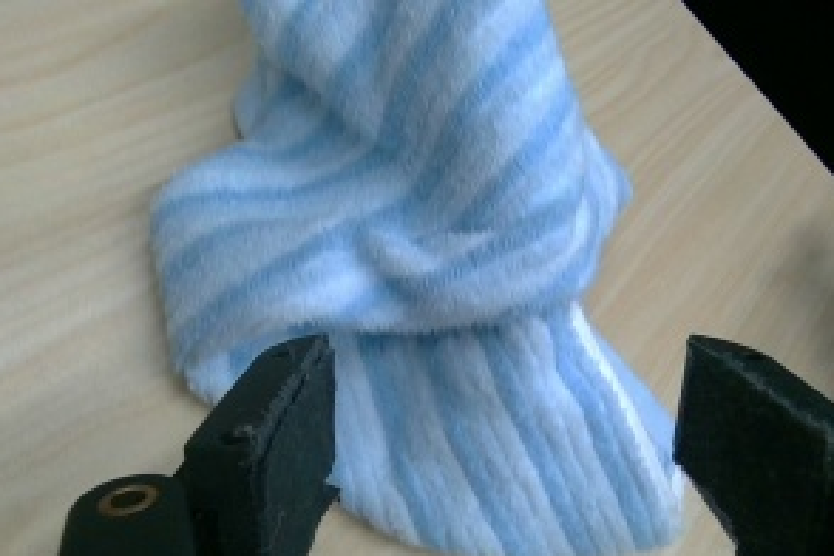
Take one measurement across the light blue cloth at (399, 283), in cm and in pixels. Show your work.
True size ≈ 11.9 cm
Edges: (168, 326), (600, 247)
Apparent size = √((600 - 168)² + (326 - 247)²) = 439 px
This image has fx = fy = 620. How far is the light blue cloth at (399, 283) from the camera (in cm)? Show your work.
Depth = focal length · true size / apparent size = 620 · 11.9 / 439 = 16.8 cm
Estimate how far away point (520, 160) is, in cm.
15.2
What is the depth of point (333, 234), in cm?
16.5
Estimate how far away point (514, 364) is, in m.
0.165
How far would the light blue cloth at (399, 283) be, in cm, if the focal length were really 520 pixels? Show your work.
Depth = focal length · true size / apparent size = 520 · 11.9 / 439 = 14.1 cm
